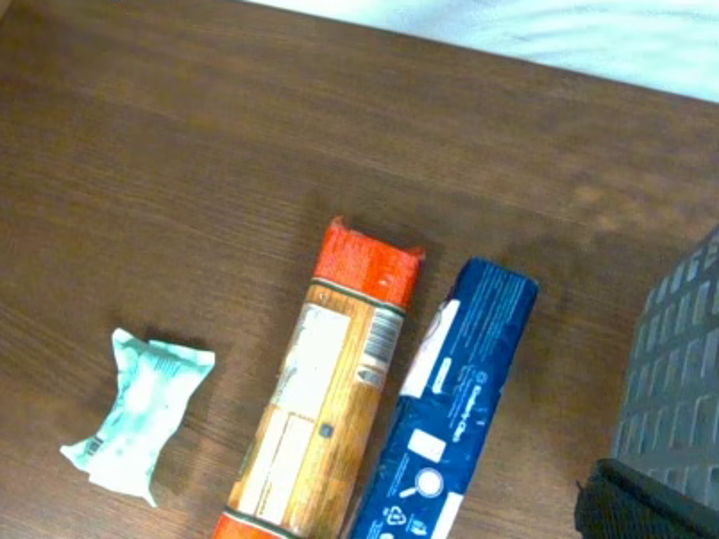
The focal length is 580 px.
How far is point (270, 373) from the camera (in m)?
0.473
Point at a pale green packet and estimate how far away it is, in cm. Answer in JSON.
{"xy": [163, 369], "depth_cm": 45.0}
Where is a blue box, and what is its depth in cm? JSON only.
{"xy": [456, 375], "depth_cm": 39.1}
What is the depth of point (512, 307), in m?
0.400
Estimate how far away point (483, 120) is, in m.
0.524
